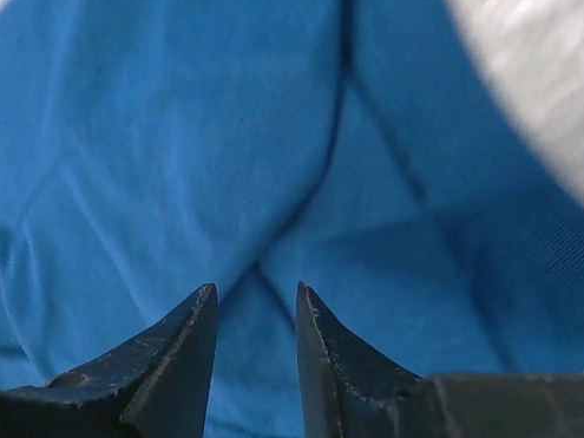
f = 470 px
extra depth of point column 110, row 93 over point column 151, row 412: 11 centimeters
lens-to-point column 64, row 189 distance: 21 centimeters
nearer to lens (point column 8, row 346 / point column 52, row 259): Point column 52, row 259
